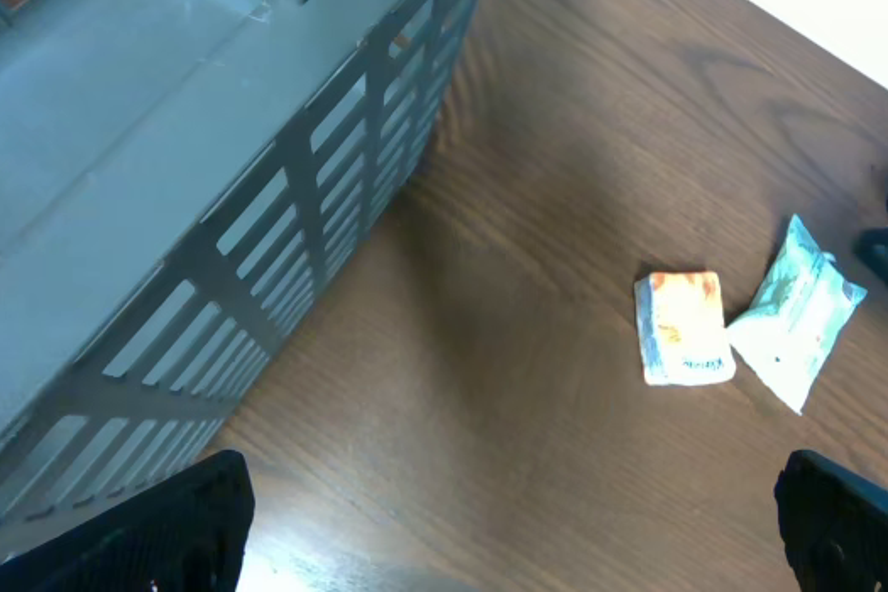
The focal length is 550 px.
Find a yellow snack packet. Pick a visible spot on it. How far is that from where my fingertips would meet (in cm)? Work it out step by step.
Where the fingertips would meet: pixel (504, 483), depth ≈ 9.5 cm
Yellow snack packet: pixel (687, 357), depth ≈ 36.1 cm
Forward = object depth - fingertip depth = 36.1 - 9.5 = 26.6 cm
Right of the fingertips ≈ 11.8 cm
Down from the fingertips ≈ 1.2 cm
Distance = √(forward² + right² + down²) = √(26.6² + 11.8² + 1.2²) = 29.1 cm
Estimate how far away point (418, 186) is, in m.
0.380
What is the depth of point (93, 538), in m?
0.065
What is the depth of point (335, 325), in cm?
34.2
